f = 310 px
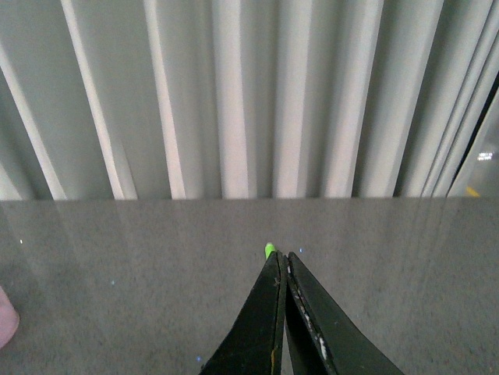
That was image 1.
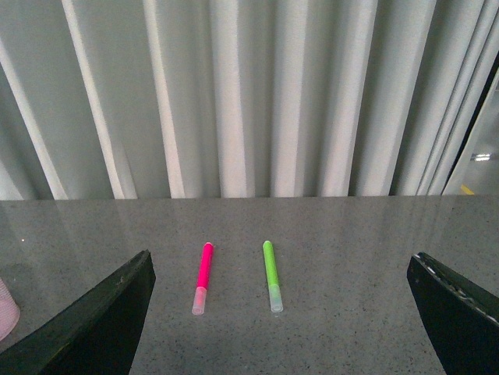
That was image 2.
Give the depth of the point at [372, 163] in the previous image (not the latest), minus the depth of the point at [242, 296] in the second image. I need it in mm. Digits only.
206
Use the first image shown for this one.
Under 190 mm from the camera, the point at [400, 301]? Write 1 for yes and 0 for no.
0
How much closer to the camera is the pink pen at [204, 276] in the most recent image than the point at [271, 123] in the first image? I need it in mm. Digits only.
179
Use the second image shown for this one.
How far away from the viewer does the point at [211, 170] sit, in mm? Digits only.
696
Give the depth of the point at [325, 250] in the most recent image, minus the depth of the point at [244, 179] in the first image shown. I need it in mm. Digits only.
-133
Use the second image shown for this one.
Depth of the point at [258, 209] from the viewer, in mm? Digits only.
640
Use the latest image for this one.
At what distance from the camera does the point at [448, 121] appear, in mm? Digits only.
578
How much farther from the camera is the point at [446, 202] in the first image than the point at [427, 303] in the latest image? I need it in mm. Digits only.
560
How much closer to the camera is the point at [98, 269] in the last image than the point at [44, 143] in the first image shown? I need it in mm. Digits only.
104
